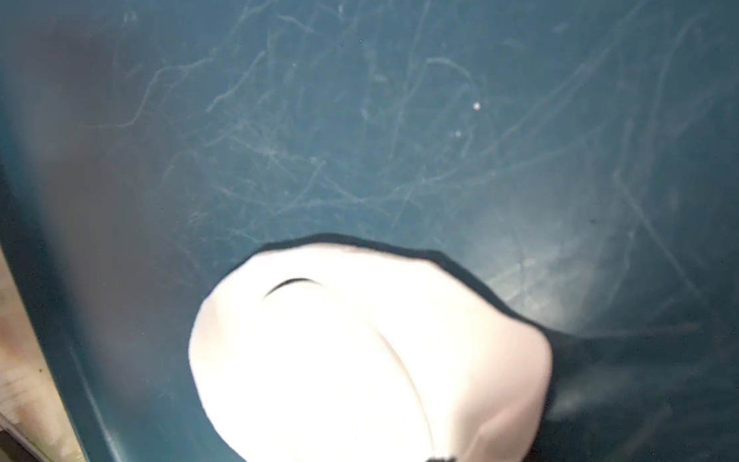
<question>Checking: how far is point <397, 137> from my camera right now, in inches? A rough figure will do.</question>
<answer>Roughly 4 inches from the viewpoint.</answer>
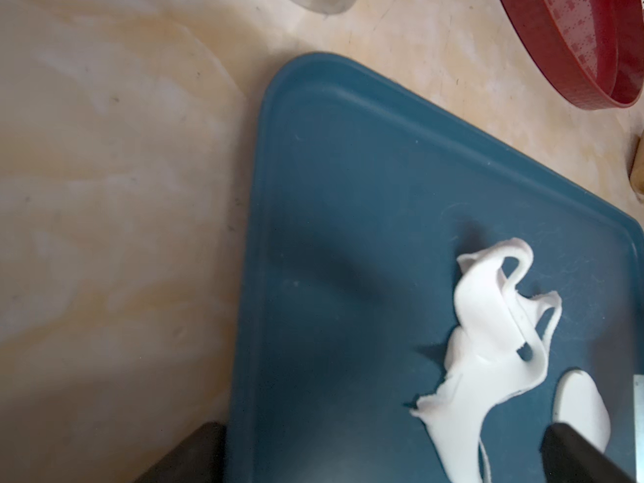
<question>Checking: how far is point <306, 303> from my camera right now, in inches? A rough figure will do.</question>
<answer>Roughly 5 inches from the viewpoint.</answer>
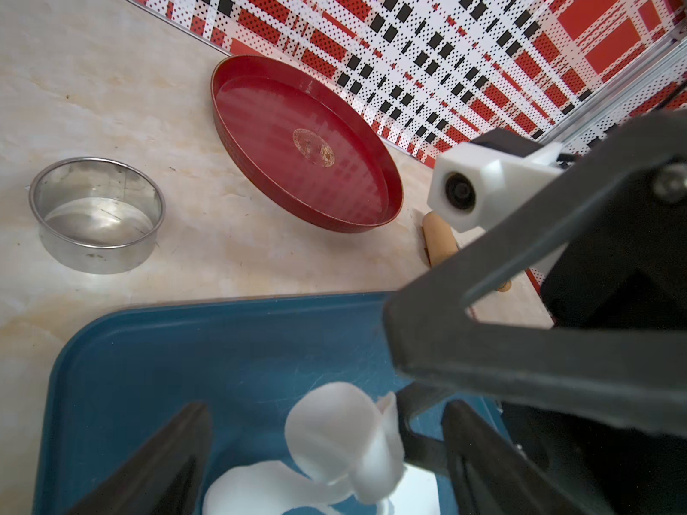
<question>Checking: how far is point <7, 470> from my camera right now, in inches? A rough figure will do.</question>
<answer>Roughly 5 inches from the viewpoint.</answer>
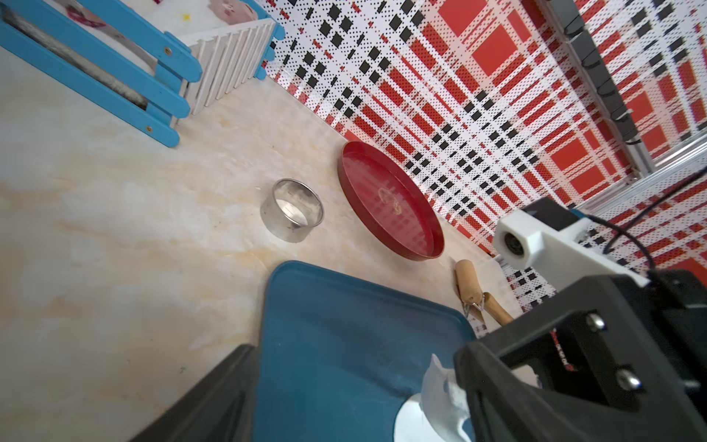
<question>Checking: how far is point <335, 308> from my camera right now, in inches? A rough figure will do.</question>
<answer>Roughly 11 inches from the viewpoint.</answer>
